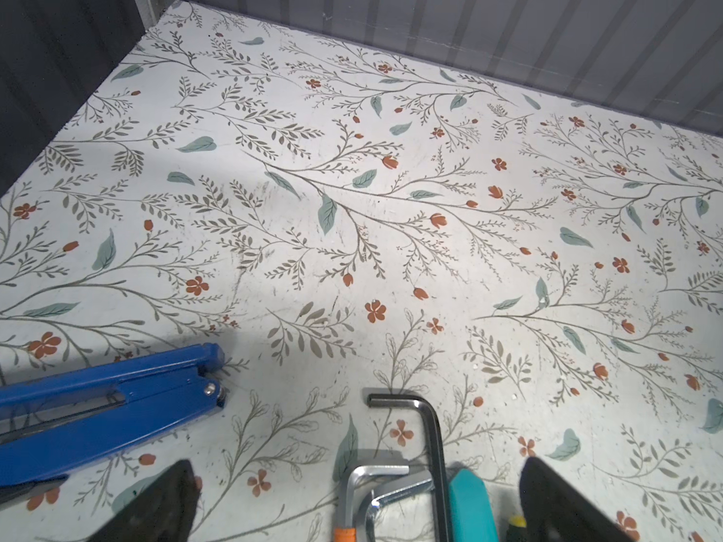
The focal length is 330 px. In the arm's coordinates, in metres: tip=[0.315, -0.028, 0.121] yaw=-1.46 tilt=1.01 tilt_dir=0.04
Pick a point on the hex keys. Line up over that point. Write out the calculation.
Hex keys: at (377, 473)
Spot straight below the gripper: (330, 491)
Error right in the picture ~ 0.026 m
Error up in the picture ~ 0.008 m
Picture right, in the arm's axes = (cos(yaw), sin(yaw)) = (cos(-1.46), sin(-1.46)) = (0.111, -0.994)
Picture up, in the arm's axes = (-sin(yaw), cos(yaw)) = (0.994, 0.111)
Move = error right * picture right + error up * picture up = 0.026 * (0.111, -0.994) + 0.008 * (0.994, 0.111) = (0.011, -0.025) m
Goal = tip + move = (0.315, -0.028) + (0.011, -0.025) = (0.326, -0.053) m
Length of the move = sqrt(0.011**2 + (-0.025)**2) = 0.027 m
Lined up to begin with (within 0.02 m)? 0.027 >= 0.02, so no
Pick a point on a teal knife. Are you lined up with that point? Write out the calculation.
Teal knife: at (476, 533)
Spot straight below the gripper: (330, 491)
Error right in the picture ~ 0.080 m
Error up in the picture ~ -0.020 m
Picture right, in the arm's axes = (cos(yaw), sin(yaw)) = (cos(-1.46), sin(-1.46)) = (0.111, -0.994)
Picture up, in the arm's axes = (-sin(yaw), cos(yaw)) = (0.994, 0.111)
Move = error right * picture right + error up * picture up = 0.080 * (0.111, -0.994) + (-0.020) * (0.994, 0.111) = (-0.011, -0.082) m
Goal = tip + move = (0.315, -0.028) + (-0.011, -0.082) = (0.304, -0.110) m
Length of the move = sqrt((-0.011)**2 + (-0.082)**2) = 0.083 m
Lined up (within 0.02 m)? 0.083 >= 0.02, so no
